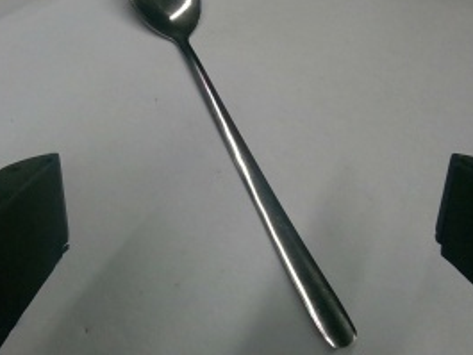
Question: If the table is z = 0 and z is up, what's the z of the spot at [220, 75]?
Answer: Its height is 0.000 metres.

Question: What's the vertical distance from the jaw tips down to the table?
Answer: The tips are 0.026 metres up.

